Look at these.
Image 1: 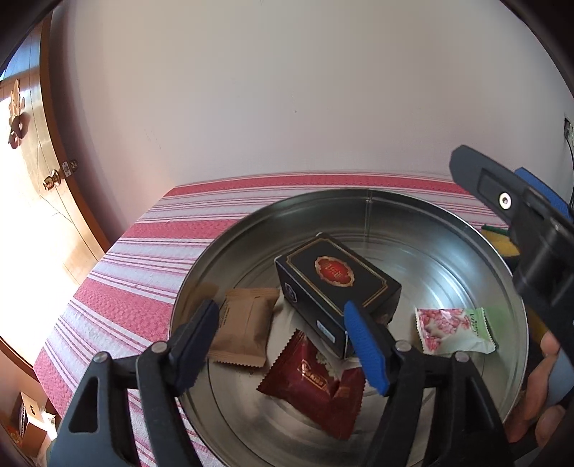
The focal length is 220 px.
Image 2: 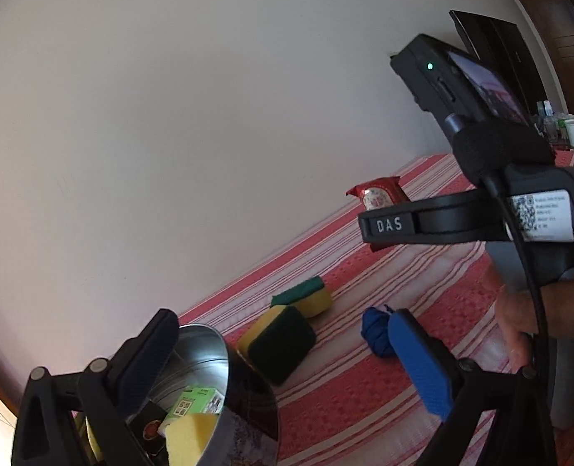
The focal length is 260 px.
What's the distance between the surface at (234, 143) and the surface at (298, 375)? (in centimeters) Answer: 44.5 centimeters
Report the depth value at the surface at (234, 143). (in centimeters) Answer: 50.0 centimeters
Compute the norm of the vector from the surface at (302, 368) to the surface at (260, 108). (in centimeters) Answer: 49.0 centimeters
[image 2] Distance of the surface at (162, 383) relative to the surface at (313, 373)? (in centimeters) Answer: 21.2 centimeters
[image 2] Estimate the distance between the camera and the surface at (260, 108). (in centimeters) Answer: 50.0 centimeters
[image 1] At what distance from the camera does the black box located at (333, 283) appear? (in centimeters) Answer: 14.6 centimeters
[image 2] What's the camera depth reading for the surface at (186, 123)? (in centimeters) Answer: 46.5 centimeters
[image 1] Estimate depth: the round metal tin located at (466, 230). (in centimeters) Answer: 14.8 centimeters
